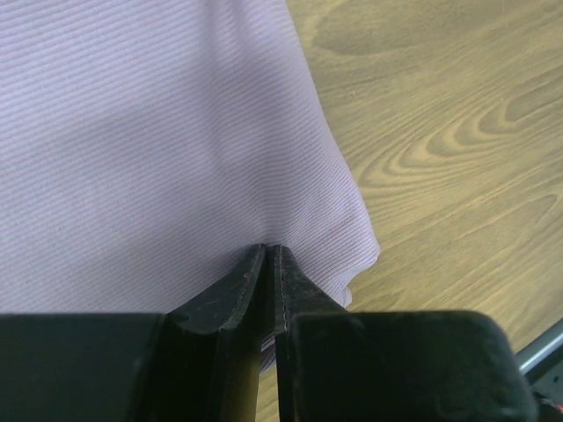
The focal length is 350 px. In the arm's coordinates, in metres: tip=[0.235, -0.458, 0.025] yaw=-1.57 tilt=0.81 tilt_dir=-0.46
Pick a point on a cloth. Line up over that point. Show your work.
Cloth: at (167, 142)
Spot straight below the gripper: (264, 249)
Offset right in the image ≈ -0.040 m
Offset up in the image ≈ 0.047 m
Image right, in the arm's axes = (cos(yaw), sin(yaw)) = (cos(-1.57), sin(-1.57)) = (0.001, -1.000)
Image up, in the arm's axes = (-sin(yaw), cos(yaw)) = (1.000, 0.001)
Move = offset right * image right + offset up * image up = -0.040 * (0.001, -1.000) + 0.047 * (1.000, 0.001) = (0.047, 0.040) m
Goal = tip + move = (0.235, -0.458) + (0.047, 0.040) = (0.282, -0.418) m
Length of the move = sqrt(0.047^2 + 0.040^2) = 0.062 m
Already lined up (within 0.02 m)? 0.062 >= 0.02, so no
